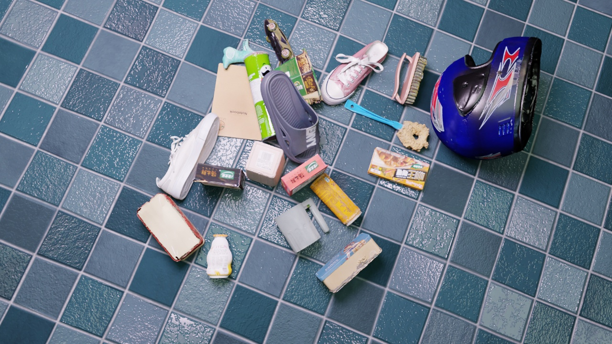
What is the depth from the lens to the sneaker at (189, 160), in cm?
114.5
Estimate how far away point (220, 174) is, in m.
1.087
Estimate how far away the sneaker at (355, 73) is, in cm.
120.2
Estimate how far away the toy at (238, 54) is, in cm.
122.4
